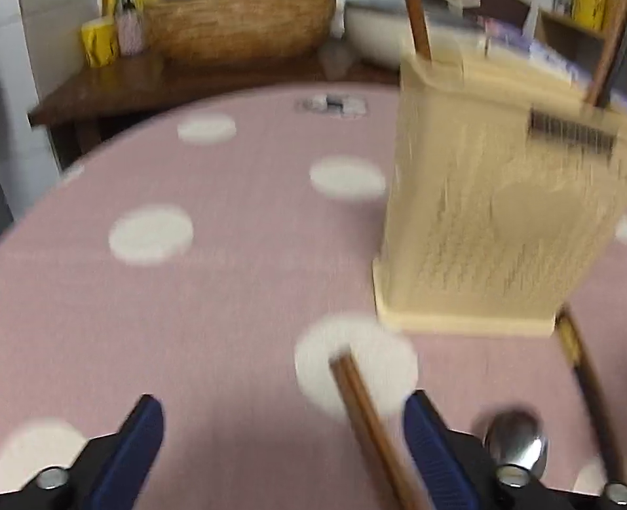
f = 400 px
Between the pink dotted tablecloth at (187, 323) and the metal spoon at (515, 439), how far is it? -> 8.0 inches
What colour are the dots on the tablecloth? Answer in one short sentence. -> The dots are white.
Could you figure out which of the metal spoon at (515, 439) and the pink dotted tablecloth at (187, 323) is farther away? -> The pink dotted tablecloth
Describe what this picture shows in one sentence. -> A gripper reaches over a table with a pink, white-dotted cloth, where a cream plastic holder stands near chopsticks and a metal spoon, with a woven basket in the background.
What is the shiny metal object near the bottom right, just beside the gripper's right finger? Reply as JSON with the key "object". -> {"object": "spoon"}
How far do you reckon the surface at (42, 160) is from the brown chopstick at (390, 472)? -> 34.0 inches
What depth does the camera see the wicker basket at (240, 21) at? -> 22.8 inches
